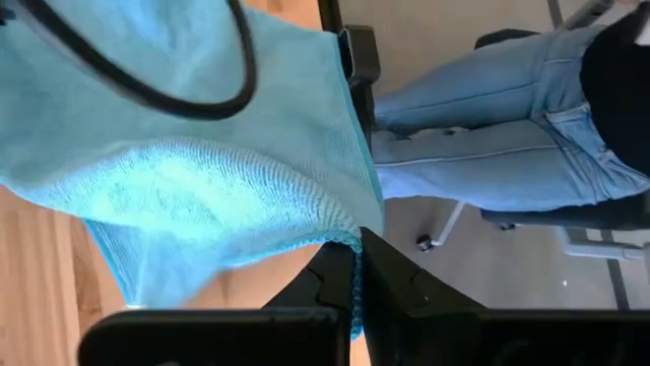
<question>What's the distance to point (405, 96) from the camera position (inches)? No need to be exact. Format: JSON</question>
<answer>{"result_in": 30}</answer>
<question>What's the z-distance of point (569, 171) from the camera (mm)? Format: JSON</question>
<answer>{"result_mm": 583}</answer>
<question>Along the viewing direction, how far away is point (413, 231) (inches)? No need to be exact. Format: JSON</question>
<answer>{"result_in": 47}</answer>
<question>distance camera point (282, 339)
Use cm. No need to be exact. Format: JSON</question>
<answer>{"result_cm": 3}</answer>
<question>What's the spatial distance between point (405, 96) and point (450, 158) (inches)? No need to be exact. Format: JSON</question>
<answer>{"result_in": 7}</answer>
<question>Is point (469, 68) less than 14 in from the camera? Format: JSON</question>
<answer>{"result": false}</answer>
